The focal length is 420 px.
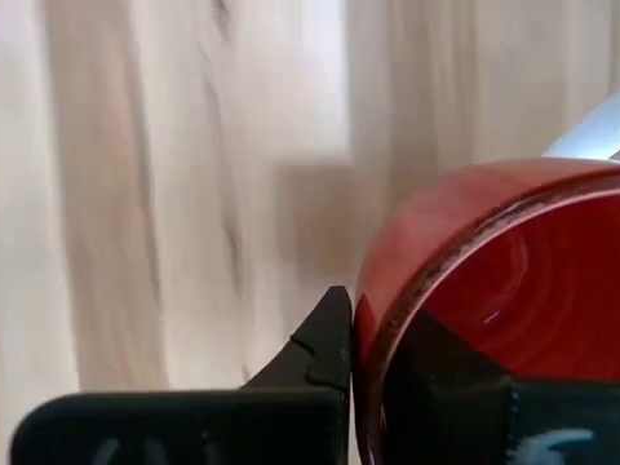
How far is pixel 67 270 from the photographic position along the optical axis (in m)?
0.19

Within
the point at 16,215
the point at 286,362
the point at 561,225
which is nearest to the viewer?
the point at 286,362

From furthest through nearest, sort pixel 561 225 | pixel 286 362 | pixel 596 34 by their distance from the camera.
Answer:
pixel 596 34
pixel 561 225
pixel 286 362

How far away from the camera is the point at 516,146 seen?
6.54 inches

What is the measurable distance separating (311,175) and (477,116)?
0.07m

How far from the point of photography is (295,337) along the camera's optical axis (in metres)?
0.08

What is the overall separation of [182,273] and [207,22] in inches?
4.18

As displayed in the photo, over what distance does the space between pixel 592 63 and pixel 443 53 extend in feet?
0.19

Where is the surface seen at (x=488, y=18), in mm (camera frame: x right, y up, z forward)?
(70, 84, 162)

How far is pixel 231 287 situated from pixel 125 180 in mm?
66

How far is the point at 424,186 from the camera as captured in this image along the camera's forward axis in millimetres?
171

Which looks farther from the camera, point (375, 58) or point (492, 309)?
point (375, 58)

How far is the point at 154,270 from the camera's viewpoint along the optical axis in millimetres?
187

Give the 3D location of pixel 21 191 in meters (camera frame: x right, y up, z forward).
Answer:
(-0.129, 0.018, 0.190)

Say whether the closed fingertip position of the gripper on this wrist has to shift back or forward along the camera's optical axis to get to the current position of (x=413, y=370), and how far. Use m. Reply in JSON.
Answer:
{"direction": "back", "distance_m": 0.044}

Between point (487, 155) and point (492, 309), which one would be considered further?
point (487, 155)

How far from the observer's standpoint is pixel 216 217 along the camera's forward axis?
7.17 inches

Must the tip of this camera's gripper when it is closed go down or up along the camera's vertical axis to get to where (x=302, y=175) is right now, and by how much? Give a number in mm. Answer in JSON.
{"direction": "up", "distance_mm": 43}

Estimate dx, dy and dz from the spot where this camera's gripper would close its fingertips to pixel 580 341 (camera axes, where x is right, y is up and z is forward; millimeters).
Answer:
(66, -13, 11)

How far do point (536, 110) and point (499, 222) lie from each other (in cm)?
12.4

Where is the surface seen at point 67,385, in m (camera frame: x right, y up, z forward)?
(-0.114, -0.072, 0.198)

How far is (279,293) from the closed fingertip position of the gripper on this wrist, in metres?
0.08

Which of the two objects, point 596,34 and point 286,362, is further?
point 596,34

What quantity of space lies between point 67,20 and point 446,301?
0.624ft

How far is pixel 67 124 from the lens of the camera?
18.4 cm

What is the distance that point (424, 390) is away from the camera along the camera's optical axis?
6.0 cm

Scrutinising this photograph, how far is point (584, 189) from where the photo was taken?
2.57 inches
